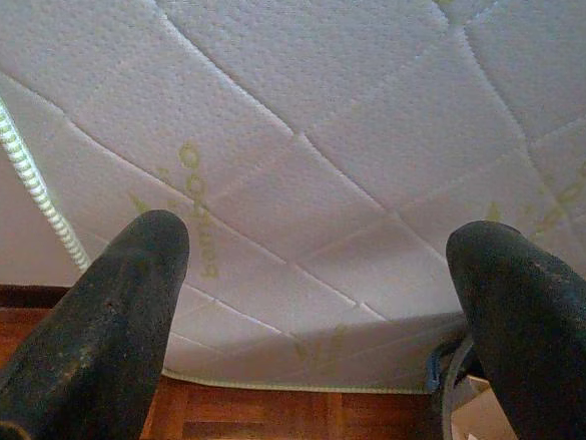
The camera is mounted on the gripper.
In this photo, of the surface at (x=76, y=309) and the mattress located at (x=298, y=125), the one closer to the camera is the surface at (x=76, y=309).
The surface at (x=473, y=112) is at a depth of 25.2 cm.
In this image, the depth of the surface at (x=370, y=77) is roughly 23.3 cm.
